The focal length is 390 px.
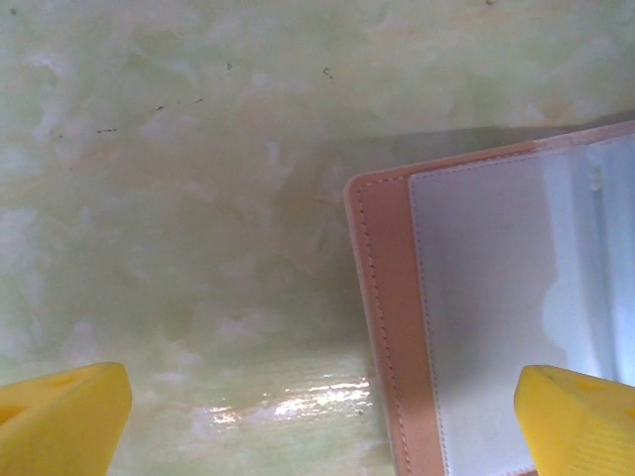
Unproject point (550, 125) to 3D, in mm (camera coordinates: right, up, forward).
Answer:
(73, 35, 121)

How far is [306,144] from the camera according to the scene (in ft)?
0.39

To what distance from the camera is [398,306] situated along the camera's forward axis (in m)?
0.12

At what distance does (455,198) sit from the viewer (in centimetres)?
11.8

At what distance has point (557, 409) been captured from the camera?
0.08 metres

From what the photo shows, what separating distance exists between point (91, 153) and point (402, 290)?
0.335ft

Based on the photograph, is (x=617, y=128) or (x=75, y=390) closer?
(x=75, y=390)

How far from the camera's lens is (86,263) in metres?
0.12

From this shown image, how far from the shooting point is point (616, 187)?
11.8 cm

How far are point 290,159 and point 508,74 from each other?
0.07 m

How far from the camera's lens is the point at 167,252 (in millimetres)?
119

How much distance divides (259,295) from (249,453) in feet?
0.18

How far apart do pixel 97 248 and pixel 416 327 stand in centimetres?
10.1

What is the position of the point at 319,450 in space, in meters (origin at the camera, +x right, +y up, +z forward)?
(0.001, -0.071, 0.129)

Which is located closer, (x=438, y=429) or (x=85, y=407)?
(x=85, y=407)

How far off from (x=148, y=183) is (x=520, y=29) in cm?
12.2

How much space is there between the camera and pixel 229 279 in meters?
0.12

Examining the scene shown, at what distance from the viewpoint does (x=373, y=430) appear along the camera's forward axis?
0.422ft

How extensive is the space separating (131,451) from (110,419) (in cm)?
5.0

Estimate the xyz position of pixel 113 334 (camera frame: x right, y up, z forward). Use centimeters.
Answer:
(-6.4, -3.0, 12.1)
